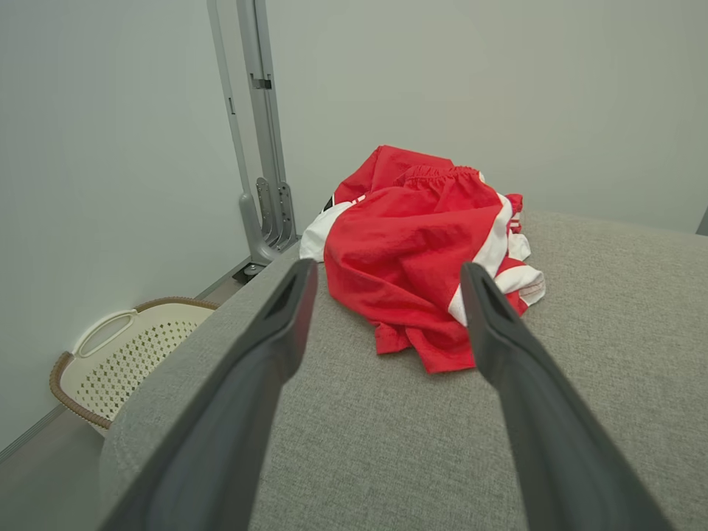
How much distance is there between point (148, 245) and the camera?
0.63m

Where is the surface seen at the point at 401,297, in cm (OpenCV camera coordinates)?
(3.4, 2.3, 25.7)

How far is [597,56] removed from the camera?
1.736ft

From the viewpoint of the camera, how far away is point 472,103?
62.0 centimetres

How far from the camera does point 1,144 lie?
429mm

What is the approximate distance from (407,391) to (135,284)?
56.5 centimetres

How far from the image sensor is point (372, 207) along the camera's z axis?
12.92 inches

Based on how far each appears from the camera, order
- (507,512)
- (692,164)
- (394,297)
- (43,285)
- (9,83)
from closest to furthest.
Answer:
(507,512), (394,297), (9,83), (43,285), (692,164)

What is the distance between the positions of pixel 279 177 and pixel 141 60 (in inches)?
14.47

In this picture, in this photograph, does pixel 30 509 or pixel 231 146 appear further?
pixel 231 146

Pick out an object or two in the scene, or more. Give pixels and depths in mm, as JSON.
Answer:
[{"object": "garment", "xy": [414, 243], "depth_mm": 260}]

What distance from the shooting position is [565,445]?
5.9cm

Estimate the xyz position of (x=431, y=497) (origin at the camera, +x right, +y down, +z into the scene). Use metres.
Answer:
(0.040, 0.119, 0.183)

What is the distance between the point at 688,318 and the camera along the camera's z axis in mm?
261

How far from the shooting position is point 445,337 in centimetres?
24.5

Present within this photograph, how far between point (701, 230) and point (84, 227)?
106.0 cm

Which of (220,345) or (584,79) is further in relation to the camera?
(584,79)

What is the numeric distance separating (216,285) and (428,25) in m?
0.66
